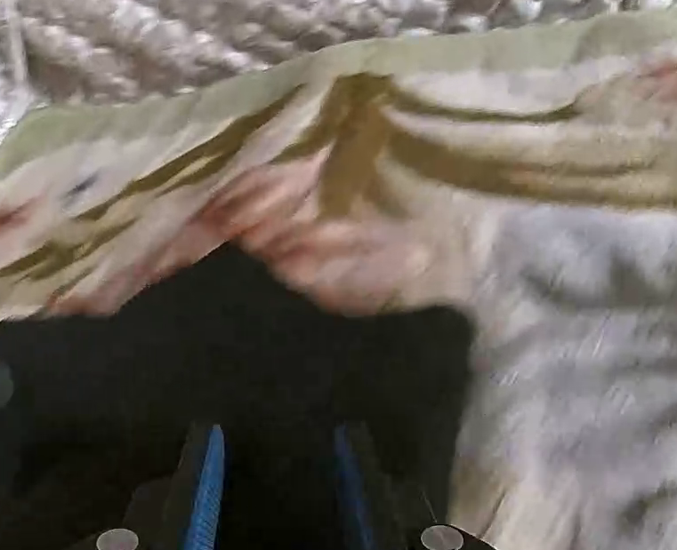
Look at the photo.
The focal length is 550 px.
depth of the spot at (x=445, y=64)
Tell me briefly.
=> Close to 33.7 cm.
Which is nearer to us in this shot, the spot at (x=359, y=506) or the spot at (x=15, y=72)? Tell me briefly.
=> The spot at (x=359, y=506).
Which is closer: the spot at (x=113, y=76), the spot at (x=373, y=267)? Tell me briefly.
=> The spot at (x=373, y=267) is nearer.
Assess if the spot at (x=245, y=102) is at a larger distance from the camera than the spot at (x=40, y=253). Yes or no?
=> Yes
